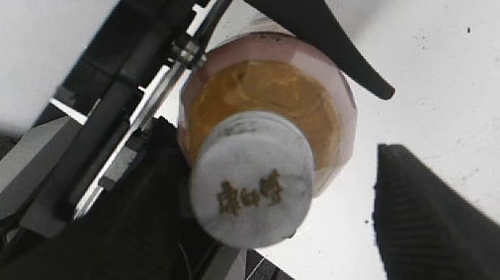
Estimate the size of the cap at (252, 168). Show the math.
True size ~ 3.4 cm
Opposite edges: (252, 111), (252, 247)
Size in the image = 247 - 111 = 136 px
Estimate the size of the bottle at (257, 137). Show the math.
True size ~ 5.9 cm
Opposite edges: (186, 85), (324, 186)
Size in the image = sqrt((324 - 186)**2 + (186 - 85)**2) = 171 px
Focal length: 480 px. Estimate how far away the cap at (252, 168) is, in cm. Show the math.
Distance = focal length * true size / size in the image = 480 * 3.4 / 136 = 12.0 cm
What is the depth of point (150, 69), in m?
0.149
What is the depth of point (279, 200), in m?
0.117
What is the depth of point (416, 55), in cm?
32.8
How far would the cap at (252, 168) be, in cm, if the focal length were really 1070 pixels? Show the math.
Distance = focal length * true size / size in the image = 1070 * 3.4 / 136 = 26.8 cm
